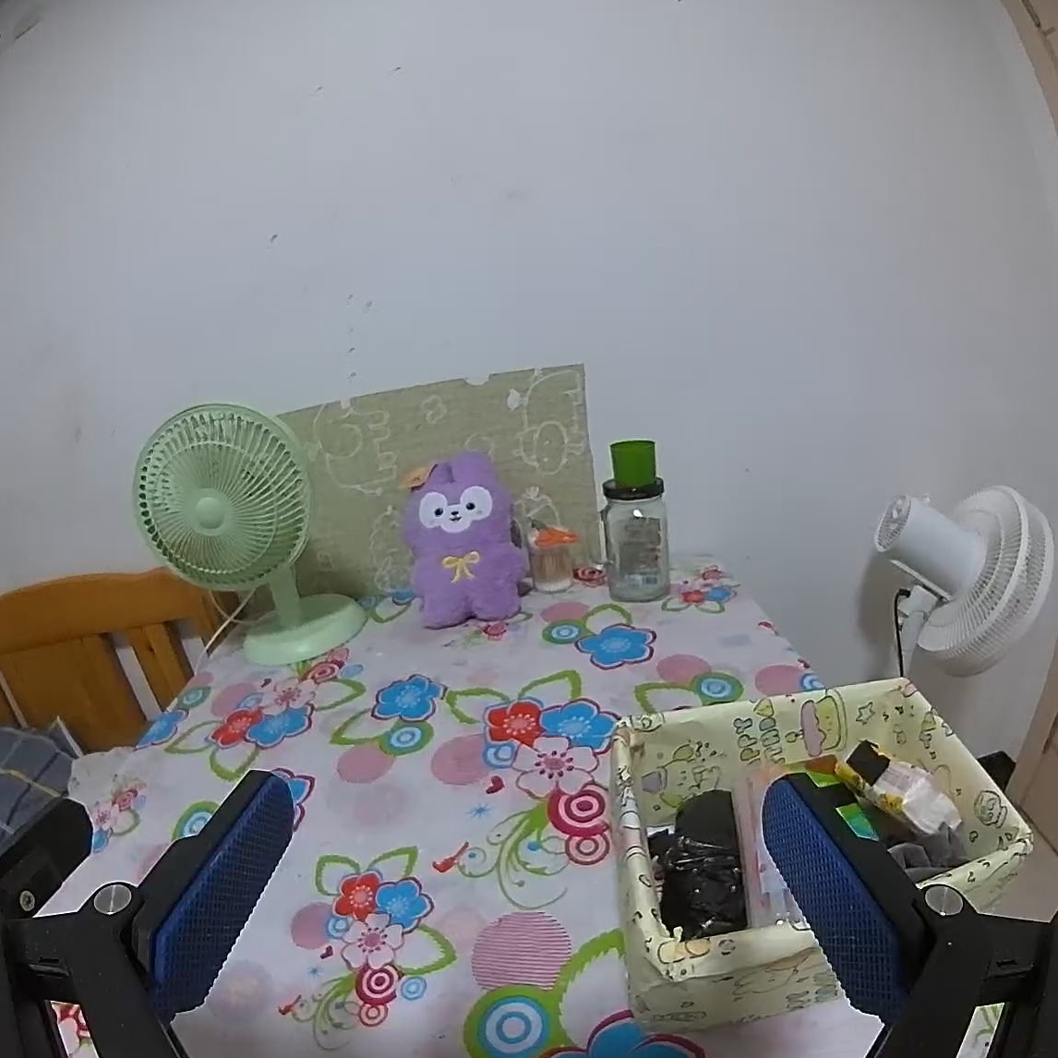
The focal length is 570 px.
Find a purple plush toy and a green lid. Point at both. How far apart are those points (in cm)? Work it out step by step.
Purple plush toy: pixel (456, 518), depth ~ 67.2 cm
Green lid: pixel (631, 455), depth ~ 61.1 cm
Difference in the image plane ~ 21.0 cm
Depth difference = 67.2 - 61.1 = 6.1 cm
Total distance = sqrt(difference in the image plane**2 + depth difference**2) = sqrt(21.0**2 + 6.1**2) = 21.9 cm
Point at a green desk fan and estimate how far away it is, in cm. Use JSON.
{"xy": [220, 492], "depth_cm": 51.4}
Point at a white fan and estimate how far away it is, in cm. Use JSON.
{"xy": [979, 563], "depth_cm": 59.5}
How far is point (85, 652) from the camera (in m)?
0.800
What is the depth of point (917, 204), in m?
0.556
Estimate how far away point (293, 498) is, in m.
0.552
